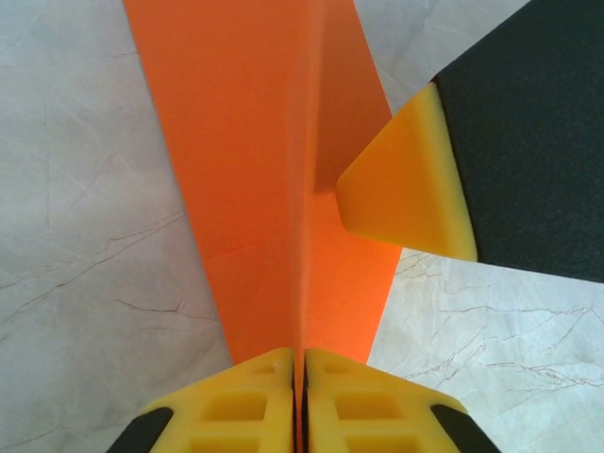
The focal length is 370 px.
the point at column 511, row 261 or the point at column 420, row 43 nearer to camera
Looks like the point at column 511, row 261.

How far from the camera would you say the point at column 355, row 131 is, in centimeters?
Looks like 14.9 cm.

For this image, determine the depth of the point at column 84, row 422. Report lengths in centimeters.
It's 9.4 cm away.

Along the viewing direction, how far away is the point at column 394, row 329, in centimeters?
About 13.9 cm.

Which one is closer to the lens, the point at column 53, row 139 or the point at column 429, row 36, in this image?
The point at column 53, row 139 is nearer.

